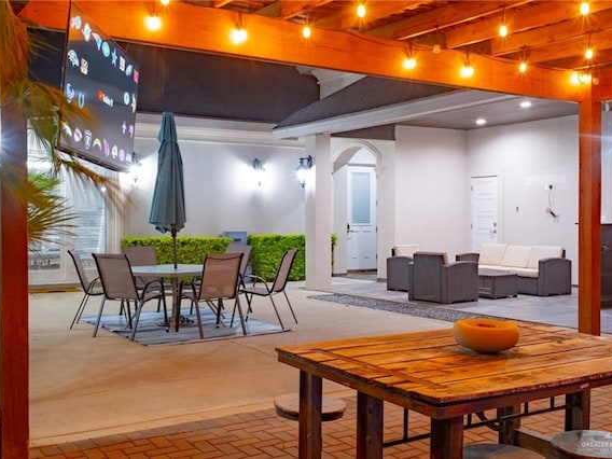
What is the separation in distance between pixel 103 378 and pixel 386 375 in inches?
136

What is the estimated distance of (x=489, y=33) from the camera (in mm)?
5288

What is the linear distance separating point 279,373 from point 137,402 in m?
1.25

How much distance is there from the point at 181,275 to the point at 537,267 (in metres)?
6.56

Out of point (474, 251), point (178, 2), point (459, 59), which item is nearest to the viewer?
point (178, 2)

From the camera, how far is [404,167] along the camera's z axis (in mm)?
13779

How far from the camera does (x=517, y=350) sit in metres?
2.96

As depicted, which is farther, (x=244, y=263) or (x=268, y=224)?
(x=268, y=224)

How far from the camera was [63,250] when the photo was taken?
12385 millimetres

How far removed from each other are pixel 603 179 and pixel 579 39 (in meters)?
6.77

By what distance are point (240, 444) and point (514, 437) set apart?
1431mm

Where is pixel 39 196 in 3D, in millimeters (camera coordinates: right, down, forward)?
(-1139, -140, 3017)

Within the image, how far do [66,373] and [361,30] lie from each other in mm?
3508

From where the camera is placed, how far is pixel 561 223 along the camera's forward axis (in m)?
12.6

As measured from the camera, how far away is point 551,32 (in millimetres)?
5474

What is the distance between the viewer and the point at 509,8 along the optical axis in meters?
4.93

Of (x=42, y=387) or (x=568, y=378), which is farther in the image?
(x=42, y=387)

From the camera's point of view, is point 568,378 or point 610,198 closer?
point 568,378

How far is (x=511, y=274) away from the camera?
36.3 feet

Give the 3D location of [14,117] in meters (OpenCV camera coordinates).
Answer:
(-1.45, -0.55, 3.51)

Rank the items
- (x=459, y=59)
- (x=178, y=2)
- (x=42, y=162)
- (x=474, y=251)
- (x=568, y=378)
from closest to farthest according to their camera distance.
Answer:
(x=568, y=378) → (x=42, y=162) → (x=178, y=2) → (x=459, y=59) → (x=474, y=251)

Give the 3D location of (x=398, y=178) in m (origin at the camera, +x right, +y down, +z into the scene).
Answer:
(1.78, -0.99, 13.72)

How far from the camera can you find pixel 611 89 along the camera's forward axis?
6420 millimetres
